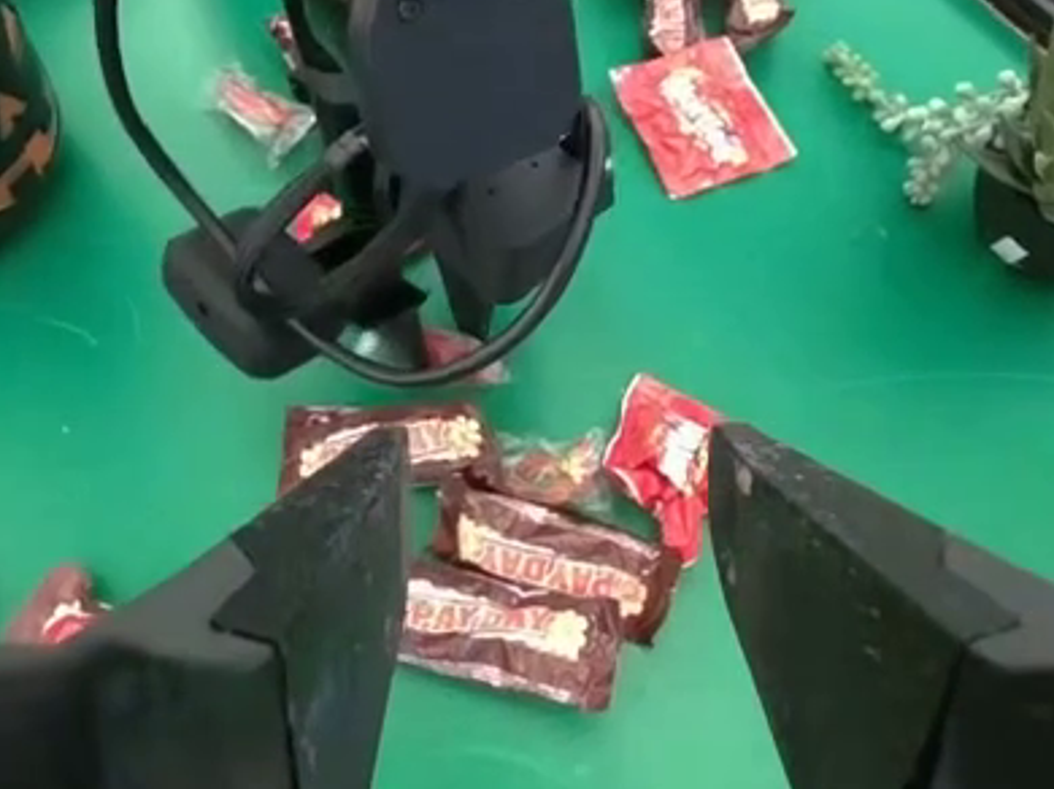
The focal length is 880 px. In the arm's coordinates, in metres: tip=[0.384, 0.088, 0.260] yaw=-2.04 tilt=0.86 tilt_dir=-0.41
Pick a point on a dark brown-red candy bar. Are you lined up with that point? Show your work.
Dark brown-red candy bar: pixel (512, 639)
Spot straight below the gripper: (563, 680)
Gap right in the image ≈ -0.018 m
Gap up in the image ≈ 0.014 m
Image right, in the arm's axes = (cos(yaw), sin(yaw)) = (cos(-2.04), sin(-2.04)) = (-0.452, -0.892)
Image up, in the arm's axes = (-sin(yaw), cos(yaw)) = (0.892, -0.452)
Move = gap right × image right + gap up × image up = -0.018 × (-0.452, -0.892) + 0.014 × (0.892, -0.452) = (0.021, 0.010) m
New position = tip + move = (0.384, 0.088) + (0.021, 0.010) = (0.405, 0.098) m
Length of the move = √(0.021² + 0.010²) = 0.023 m
Lined up (within 0.02 m)? 0.023 ≥ 0.02, so no
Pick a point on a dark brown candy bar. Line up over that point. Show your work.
Dark brown candy bar: pixel (452, 441)
Spot straight below the gripper: (563, 680)
Gap right in the image ≈ -0.043 m
Gap up in the image ≈ 0.093 m
Image right, in the arm's axes = (cos(yaw), sin(yaw)) = (cos(-2.04), sin(-2.04)) = (-0.452, -0.892)
Image up, in the arm's axes = (-sin(yaw), cos(yaw)) = (0.892, -0.452)
Move = gap right × image right + gap up × image up = -0.043 × (-0.452, -0.892) + 0.093 × (0.892, -0.452) = (0.102, -0.004) m
New position = tip + move = (0.384, 0.088) + (0.102, -0.004) = (0.486, 0.084) m
Length of the move = √(0.102² + (-0.004)²) = 0.102 m
Lined up already (within 0.02 m)? 0.102 ≥ 0.02, so no
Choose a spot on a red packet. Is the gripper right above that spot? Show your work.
Red packet: pixel (693, 104)
Spot straight below the gripper: (563, 680)
Gap right in the image ≈ 0.078 m
Gap up in the image ≈ 0.288 m
Image right, in the arm's axes = (cos(yaw), sin(yaw)) = (cos(-2.04), sin(-2.04)) = (-0.452, -0.892)
Image up, in the arm's axes = (-sin(yaw), cos(yaw)) = (0.892, -0.452)
Move = gap right × image right + gap up × image up = 0.078 × (-0.452, -0.892) + 0.288 × (0.892, -0.452) = (0.222, -0.200) m
New position = tip + move = (0.384, 0.088) + (0.222, -0.200) = (0.606, -0.112) m
Length of the move = √(0.222² + (-0.200)²) = 0.299 m
Lined up (within 0.02 m)? 0.299 ≥ 0.02, so no
